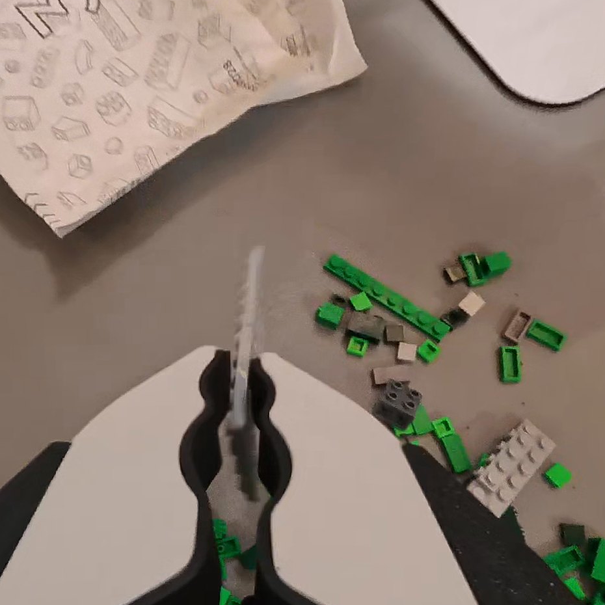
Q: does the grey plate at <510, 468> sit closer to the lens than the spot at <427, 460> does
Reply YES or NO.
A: NO.
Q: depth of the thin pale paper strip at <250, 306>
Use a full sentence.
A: The thin pale paper strip at <250, 306> lies at roughly 8 in from the camera.
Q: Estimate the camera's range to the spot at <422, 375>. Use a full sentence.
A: The camera sees the spot at <422, 375> at a depth of 9 in.
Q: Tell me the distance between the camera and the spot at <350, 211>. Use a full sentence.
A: The distance between the lens and the spot at <350, 211> is 11 in.
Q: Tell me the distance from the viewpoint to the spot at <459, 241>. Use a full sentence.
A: Measured from the camera, the spot at <459, 241> is 11 in away.
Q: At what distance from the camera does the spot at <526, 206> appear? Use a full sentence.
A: The camera is separated from the spot at <526, 206> by 11 in.
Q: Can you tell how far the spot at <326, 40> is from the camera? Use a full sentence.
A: Looking through the camera, the spot at <326, 40> is about 12 in away.
